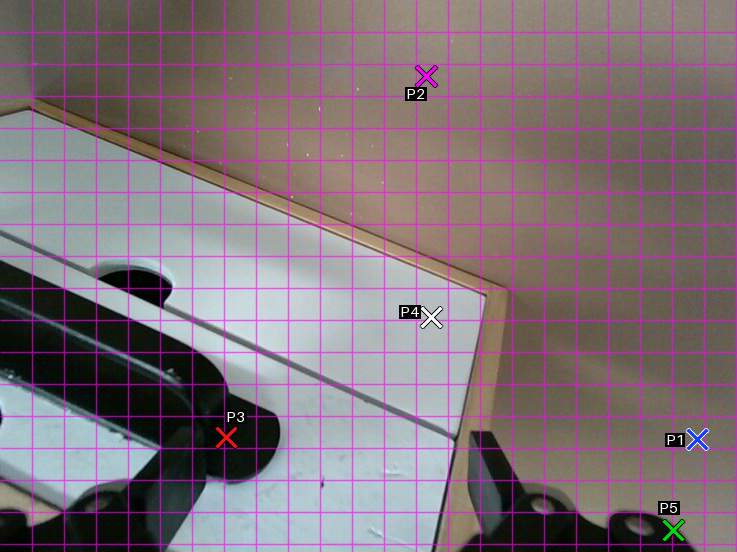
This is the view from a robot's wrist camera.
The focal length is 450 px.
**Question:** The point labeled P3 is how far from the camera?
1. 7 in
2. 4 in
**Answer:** 1

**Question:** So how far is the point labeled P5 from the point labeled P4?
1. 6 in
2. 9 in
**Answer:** 1

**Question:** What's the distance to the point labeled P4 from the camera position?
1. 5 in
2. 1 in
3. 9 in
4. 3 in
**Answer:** 3

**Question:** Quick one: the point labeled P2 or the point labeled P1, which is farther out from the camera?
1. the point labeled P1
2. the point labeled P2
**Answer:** 1

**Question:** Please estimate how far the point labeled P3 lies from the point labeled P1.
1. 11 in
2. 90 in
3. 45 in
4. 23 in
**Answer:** 1

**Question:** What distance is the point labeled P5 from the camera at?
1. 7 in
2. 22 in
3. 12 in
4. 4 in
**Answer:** 4

